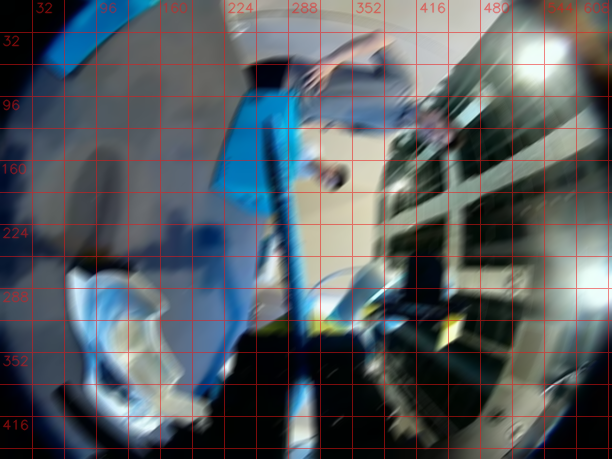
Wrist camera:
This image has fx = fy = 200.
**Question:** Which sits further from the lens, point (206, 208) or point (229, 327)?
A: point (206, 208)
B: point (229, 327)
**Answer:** B

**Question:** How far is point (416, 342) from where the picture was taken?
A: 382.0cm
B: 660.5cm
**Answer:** A

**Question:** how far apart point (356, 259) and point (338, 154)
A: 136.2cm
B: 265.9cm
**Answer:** A

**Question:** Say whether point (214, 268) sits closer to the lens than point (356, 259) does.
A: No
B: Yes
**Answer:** B

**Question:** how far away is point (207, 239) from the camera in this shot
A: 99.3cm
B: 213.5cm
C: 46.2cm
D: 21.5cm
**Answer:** C

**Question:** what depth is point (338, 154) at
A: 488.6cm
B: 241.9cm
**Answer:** B

